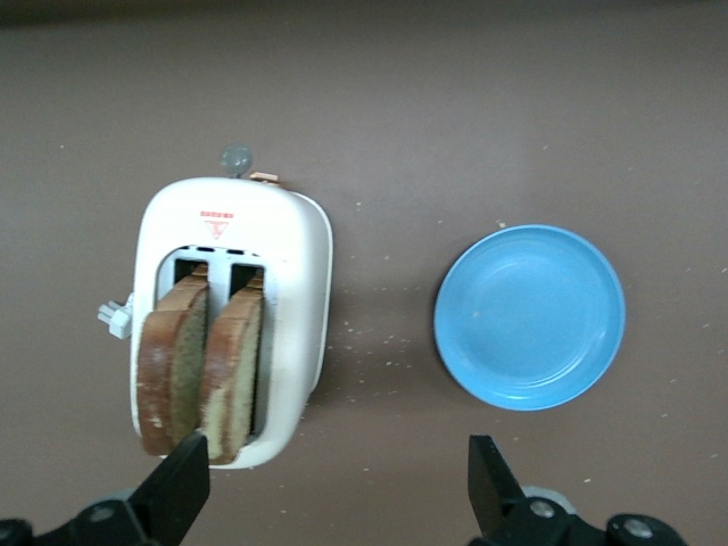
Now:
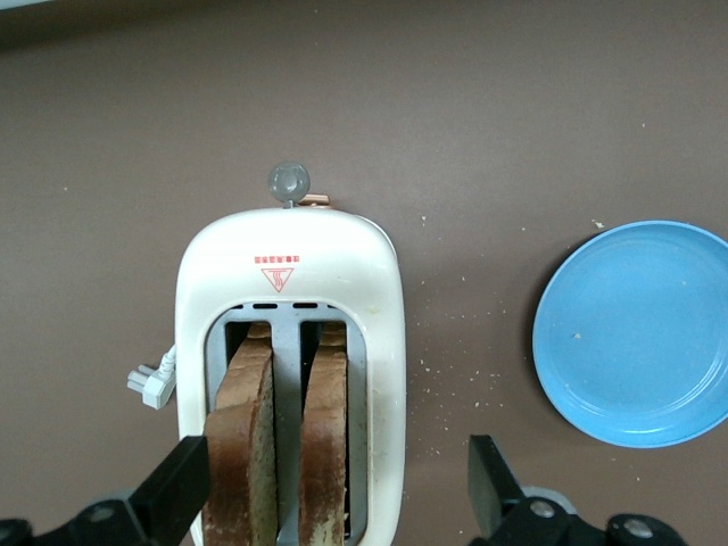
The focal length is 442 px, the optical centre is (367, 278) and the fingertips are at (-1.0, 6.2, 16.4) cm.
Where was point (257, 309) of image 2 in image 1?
[199, 251]
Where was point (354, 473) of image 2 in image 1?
[261, 385]
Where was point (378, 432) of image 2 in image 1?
[280, 352]
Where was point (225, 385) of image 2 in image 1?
[166, 298]
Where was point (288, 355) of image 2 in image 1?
[219, 288]
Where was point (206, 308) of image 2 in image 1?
[160, 247]
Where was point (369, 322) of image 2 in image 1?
[281, 269]
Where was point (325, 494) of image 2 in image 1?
[221, 370]
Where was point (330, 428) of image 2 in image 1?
[232, 329]
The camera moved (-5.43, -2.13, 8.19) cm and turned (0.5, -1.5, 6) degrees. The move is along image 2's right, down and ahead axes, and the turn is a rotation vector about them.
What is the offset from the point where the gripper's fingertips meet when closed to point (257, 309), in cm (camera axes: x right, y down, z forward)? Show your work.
Match in image 1: (199, 251)
Lens distortion: small
Corrected for the turn = (199, 251) rotated by (-0.5, 1.5, -6) degrees = (210, 272)
Parallax in x = 210 - 257 = -47 px
Pixels from centre = 210 - 367 = -157 px
Depth = (focal length * move right - pixels from centre * move ahead) / parallax = (442 * (-5.43) - (-157) * 8.19) / (-47) = (-2400.06 - (-1285.83)) / (-47) = -1114.23 / (-47) = 23.7 cm
Right of the camera = (x - centre x) * depth / focal length = (257 - 367) * 23.7 / 442 = -5.9 cm
Down from the camera = (y - centre y) * depth / focal length = (309 - 278) * 23.7 / 442 = 1.7 cm
Offset = (right, down, depth) - fingertips = (-5.9, 1.7, 23.7) - (-1.0, 6.2, 16.4) = (-4.9, -4.5, 7.3) cm
Is that point where the fingertips would close? no
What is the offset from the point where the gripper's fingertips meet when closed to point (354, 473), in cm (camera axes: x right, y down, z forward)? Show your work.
Match in image 1: (261, 385)
Lens distortion: small
Corrected for the turn = (261, 385) rotated by (-0.5, 1.5, -6) degrees = (285, 398)
Parallax in y = 398 - 473 = -75 px
Pixels from centre = 398 - 278 = 120 px
Depth = (focal length * move down - pixels from centre * move ahead) / parallax = (442 * (-2.13) - 120 * 8.19) / (-75) = (-941.46 - 982.8) / (-75) = -1924.26 / (-75) = 25.7 cm
Right of the camera = (x - centre x) * depth / focal length = (354 - 367) * 25.7 / 442 = -0.8 cm
Down from the camera = (y - centre y) * depth / focal length = (473 - 278) * 25.7 / 442 = 11.3 cm
Offset = (right, down, depth) - fingertips = (-0.8, 11.3, 25.7) - (-1.0, 6.2, 16.4) = (0.2, 5.1, 9.3) cm
Is that point where the fingertips would close? no
